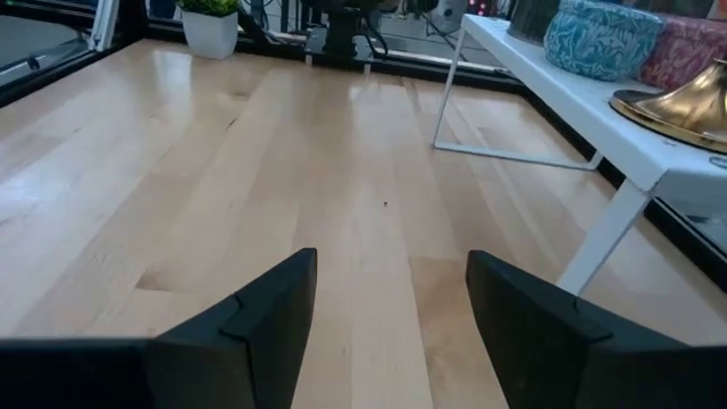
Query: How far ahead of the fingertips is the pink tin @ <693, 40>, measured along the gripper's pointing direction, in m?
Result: 0.143 m more.
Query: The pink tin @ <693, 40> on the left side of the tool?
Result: No
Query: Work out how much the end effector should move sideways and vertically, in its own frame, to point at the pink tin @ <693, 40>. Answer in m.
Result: It's 0.186 m right and 0.070 m up in the gripper's frame.
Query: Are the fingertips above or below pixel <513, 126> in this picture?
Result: In the picture, the fingertips are below pixel <513, 126>.
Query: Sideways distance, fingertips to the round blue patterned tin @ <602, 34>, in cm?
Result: 13.0 cm right.
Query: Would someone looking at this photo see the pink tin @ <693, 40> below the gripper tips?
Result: No.
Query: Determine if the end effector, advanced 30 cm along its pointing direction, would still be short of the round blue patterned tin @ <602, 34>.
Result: No
